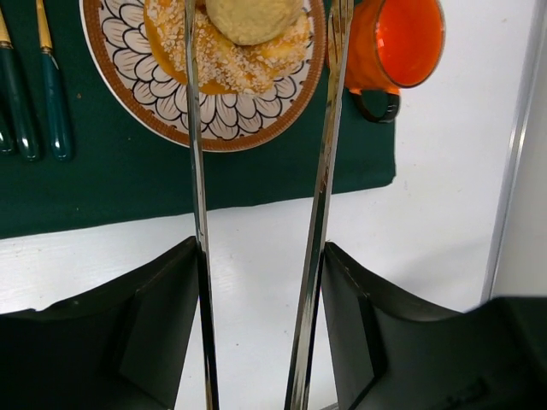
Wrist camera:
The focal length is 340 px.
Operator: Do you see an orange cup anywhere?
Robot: Yes
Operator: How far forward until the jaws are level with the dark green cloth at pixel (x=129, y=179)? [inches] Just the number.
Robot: 5.1
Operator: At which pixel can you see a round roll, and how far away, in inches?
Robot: (x=255, y=15), 8.3 inches
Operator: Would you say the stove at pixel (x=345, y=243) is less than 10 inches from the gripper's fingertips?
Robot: No stove in view
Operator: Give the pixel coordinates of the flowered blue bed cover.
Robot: Flowered blue bed cover not found
